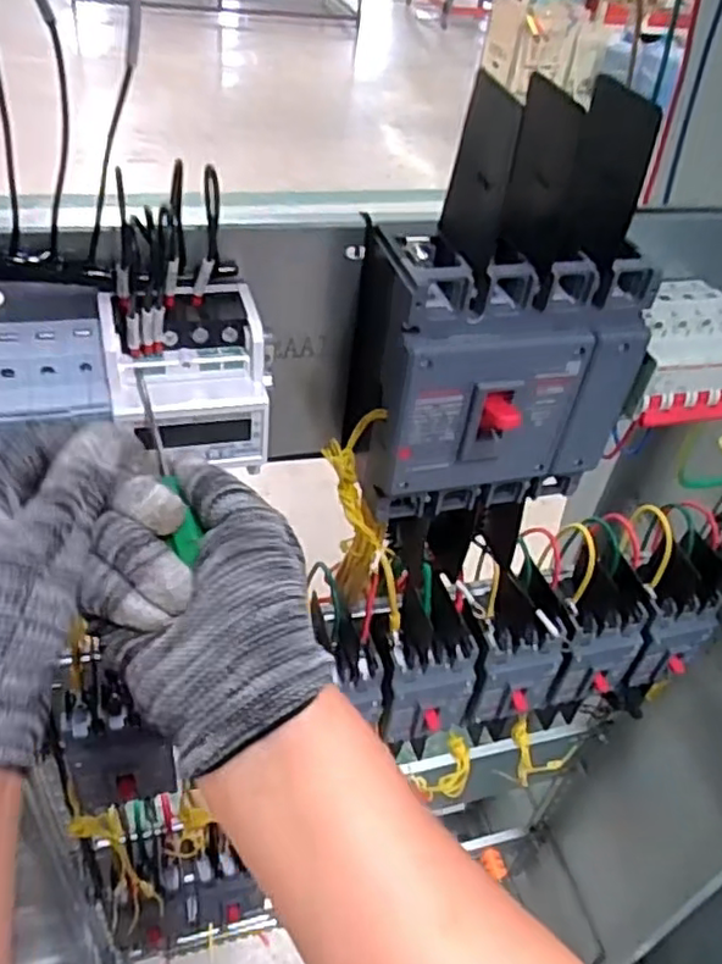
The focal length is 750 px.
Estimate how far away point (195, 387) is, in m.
0.353
